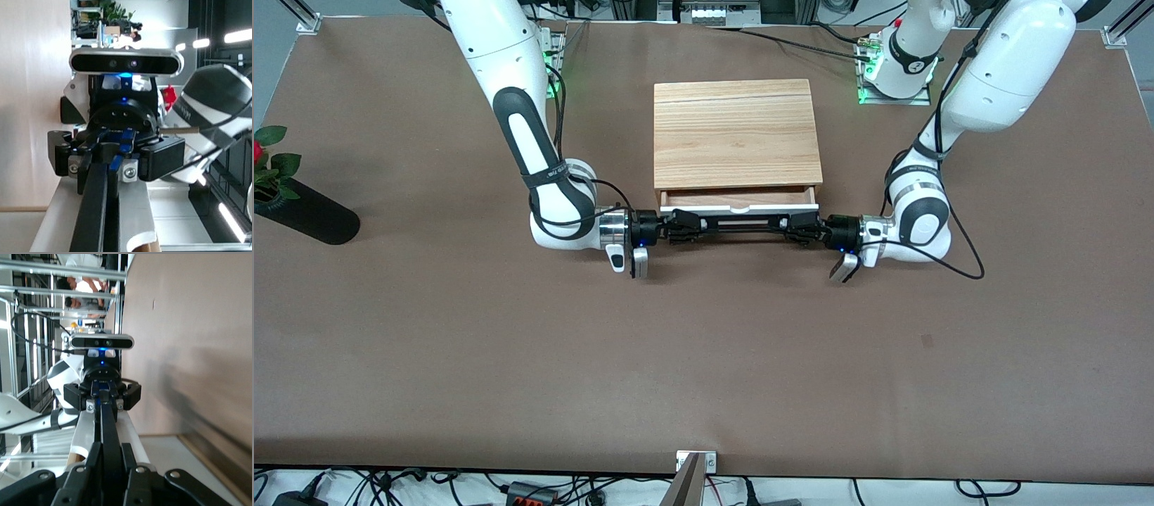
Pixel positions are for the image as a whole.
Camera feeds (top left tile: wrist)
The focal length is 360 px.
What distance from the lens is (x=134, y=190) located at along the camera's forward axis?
0.28 m

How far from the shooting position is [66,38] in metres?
1.38

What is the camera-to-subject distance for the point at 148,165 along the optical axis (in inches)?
11.64

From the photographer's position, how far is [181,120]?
0.52 meters

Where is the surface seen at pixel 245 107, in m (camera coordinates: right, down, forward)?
(0.160, -0.025, 0.498)

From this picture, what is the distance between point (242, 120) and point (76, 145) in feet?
0.94

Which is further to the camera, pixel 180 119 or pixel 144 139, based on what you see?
pixel 180 119

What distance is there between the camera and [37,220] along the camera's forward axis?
38.0 cm

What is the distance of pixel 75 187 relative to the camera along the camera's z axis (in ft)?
0.90

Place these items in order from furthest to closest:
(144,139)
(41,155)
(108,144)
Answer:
(41,155) > (144,139) > (108,144)

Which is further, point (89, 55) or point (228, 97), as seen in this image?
point (228, 97)

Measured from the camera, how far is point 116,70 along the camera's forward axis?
0.32m

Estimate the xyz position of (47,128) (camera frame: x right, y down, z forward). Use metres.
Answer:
(-0.204, 0.005, 0.919)

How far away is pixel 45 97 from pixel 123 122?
0.61m

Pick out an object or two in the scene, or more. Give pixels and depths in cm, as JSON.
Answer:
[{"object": "handle", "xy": [88, 222], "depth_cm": 17.2}]

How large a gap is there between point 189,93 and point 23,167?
1.111ft

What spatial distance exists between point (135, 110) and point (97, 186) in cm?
12.9

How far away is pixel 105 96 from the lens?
13.40 inches
